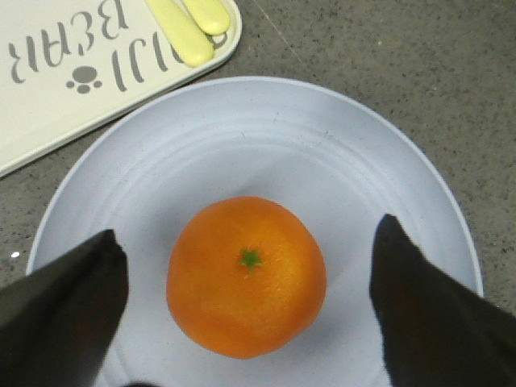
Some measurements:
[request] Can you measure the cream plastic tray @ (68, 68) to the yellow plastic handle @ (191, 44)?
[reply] 7.9 cm.
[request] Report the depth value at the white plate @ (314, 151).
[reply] 24.3 cm.
